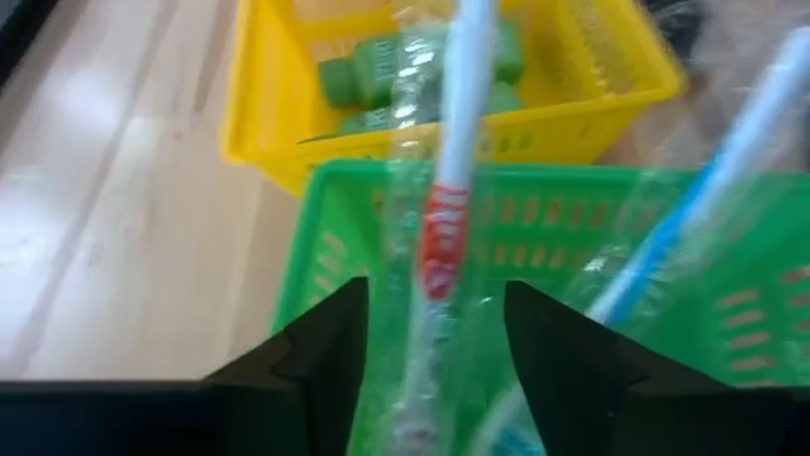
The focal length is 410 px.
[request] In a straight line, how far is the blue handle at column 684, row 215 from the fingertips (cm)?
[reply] 7
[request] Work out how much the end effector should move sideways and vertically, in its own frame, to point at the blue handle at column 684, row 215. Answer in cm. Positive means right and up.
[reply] 7, 2
